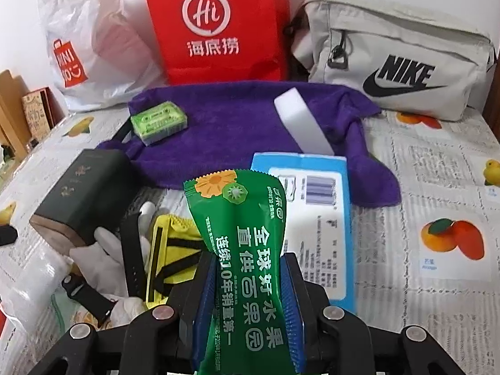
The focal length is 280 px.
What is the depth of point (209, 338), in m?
0.100
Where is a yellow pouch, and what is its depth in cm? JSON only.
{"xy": [171, 262], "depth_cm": 22.7}
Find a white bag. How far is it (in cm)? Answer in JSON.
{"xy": [86, 34], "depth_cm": 35.9}
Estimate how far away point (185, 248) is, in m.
0.241
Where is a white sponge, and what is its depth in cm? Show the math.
Pixel: (303, 123)
Edges: (290, 134), (315, 120)
Size in the image = √((315 − 290)² + (134 − 120)²) = 29 px
Actual size ≈ 3.0 cm
Depth = focal length × actual size ÷ size in the image = 280 × 3.0 ÷ 29 = 29.0 cm
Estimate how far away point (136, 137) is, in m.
0.387
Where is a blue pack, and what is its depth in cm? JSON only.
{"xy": [314, 226], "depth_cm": 19.7}
